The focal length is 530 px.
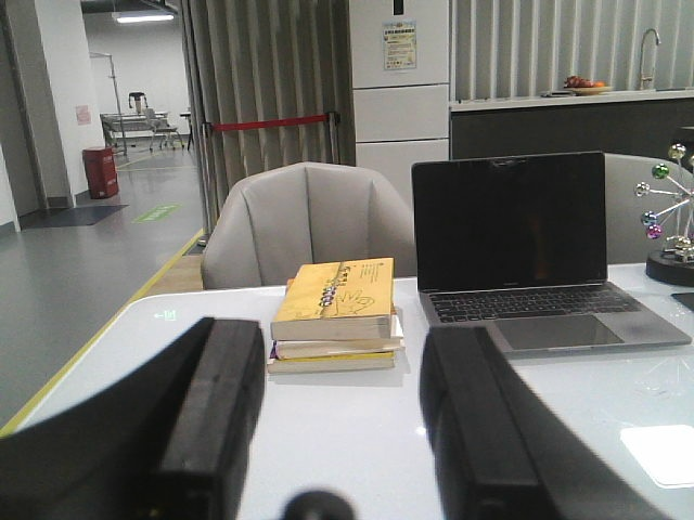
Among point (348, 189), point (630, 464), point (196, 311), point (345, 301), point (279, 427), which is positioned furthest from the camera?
point (348, 189)

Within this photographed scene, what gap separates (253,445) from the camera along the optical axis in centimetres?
51.5

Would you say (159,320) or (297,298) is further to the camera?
(159,320)

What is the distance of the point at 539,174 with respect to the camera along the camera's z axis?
32.37 inches

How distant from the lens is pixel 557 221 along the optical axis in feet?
2.727

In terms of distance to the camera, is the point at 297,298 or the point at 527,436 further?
the point at 297,298

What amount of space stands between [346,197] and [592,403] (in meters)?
0.745

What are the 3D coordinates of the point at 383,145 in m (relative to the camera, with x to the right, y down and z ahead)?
(0.218, -0.559, 3.289)

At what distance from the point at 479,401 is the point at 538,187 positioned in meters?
0.792

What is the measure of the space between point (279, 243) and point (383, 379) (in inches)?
23.96

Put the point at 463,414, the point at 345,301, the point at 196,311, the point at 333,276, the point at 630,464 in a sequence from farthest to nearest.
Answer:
the point at 196,311 > the point at 333,276 > the point at 345,301 > the point at 630,464 > the point at 463,414

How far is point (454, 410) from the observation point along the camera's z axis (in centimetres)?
8.6

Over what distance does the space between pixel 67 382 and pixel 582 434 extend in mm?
574

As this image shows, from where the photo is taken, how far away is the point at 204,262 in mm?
1059

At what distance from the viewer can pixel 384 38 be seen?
122.01 inches

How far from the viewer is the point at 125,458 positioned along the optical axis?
6.9cm

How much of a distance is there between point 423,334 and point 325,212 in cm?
54.1

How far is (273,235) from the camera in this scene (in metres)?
1.170

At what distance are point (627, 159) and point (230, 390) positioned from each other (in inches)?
46.63

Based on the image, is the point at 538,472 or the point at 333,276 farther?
the point at 333,276

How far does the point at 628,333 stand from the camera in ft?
2.206

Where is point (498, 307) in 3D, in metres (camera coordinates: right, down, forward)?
(0.216, 0.102, 0.767)

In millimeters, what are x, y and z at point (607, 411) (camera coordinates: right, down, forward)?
(260, 175, 537)
